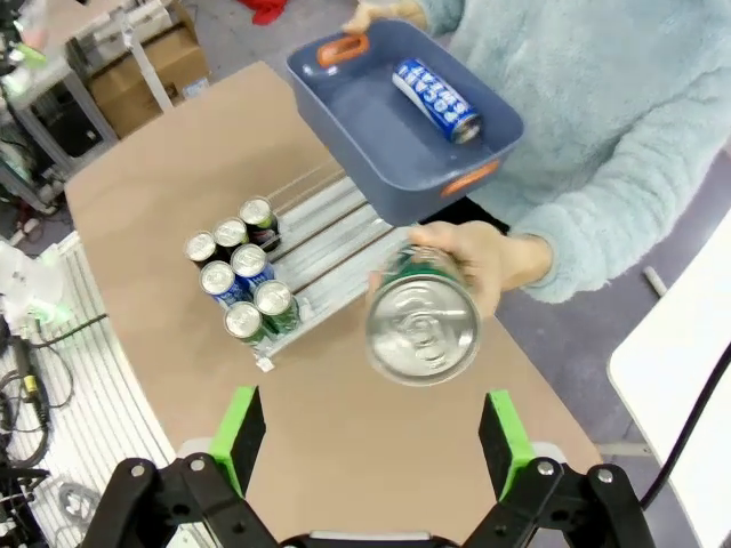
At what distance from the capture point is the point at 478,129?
49.3 centimetres

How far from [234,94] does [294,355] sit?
2.119ft

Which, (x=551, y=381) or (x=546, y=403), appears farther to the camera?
(x=551, y=381)

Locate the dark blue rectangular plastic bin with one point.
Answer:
(355, 137)

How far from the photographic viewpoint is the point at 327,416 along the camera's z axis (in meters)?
0.65

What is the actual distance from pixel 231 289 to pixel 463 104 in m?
0.41

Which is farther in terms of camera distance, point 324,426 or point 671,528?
point 671,528

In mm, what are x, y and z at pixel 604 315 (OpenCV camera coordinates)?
(1116, 151, 1673)

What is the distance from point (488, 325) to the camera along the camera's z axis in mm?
699

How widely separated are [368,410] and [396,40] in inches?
22.55

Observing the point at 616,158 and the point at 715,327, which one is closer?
the point at 616,158

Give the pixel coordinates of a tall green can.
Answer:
(423, 325)

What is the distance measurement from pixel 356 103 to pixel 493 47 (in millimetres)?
218

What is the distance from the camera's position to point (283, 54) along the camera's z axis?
6.895 feet

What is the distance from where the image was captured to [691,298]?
0.73 m

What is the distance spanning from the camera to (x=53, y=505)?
67.0cm

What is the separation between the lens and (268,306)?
0.56 meters

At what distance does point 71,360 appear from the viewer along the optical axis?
796 millimetres

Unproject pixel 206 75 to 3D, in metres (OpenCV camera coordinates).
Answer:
(-0.827, -1.090, 1.860)
